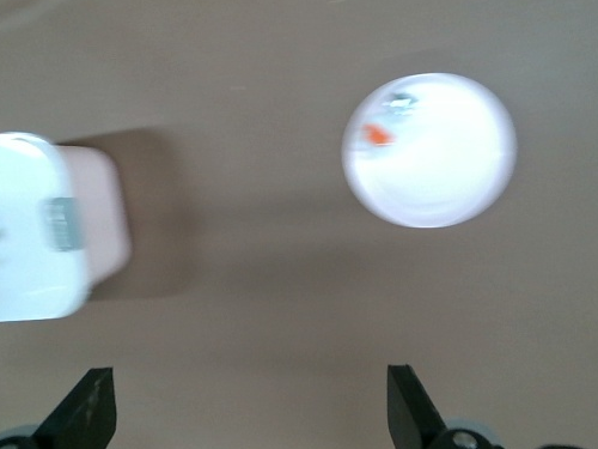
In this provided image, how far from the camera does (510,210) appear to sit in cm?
56.1

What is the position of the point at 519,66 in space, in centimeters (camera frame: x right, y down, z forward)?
(25.1, -18.0, 52.7)

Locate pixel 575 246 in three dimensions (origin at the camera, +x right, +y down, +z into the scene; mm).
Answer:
(323, 25, 551)

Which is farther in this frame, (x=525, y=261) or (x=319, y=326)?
(x=319, y=326)

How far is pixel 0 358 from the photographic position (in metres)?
0.82

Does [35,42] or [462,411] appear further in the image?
[35,42]

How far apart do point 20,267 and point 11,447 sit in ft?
1.82

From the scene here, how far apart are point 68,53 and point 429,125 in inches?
20.95

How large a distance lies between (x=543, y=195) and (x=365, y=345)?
0.29 metres

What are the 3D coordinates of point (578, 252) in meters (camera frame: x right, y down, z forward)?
(0.326, 0.032, 0.551)

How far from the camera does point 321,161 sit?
1.989 ft

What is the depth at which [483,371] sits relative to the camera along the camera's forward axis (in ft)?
1.99

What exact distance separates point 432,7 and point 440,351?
16.84 inches

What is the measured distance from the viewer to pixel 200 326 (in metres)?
0.70

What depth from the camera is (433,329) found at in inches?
24.14

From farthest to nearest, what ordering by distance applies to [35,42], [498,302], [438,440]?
1. [35,42]
2. [498,302]
3. [438,440]

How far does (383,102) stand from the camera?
55.9 cm

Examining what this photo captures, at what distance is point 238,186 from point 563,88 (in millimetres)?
412

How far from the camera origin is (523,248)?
56.6 cm

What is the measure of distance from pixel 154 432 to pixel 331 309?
1.254ft

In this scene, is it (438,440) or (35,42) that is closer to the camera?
(438,440)

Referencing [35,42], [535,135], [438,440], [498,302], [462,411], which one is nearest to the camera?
[438,440]

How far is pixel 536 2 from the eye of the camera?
20.11 inches
